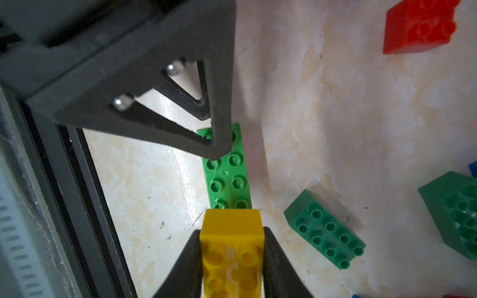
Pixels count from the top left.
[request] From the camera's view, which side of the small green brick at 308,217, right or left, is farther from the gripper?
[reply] right
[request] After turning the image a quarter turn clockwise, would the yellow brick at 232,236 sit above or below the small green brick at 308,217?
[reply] above
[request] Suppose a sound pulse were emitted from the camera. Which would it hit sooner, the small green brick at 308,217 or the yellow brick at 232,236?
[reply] the yellow brick
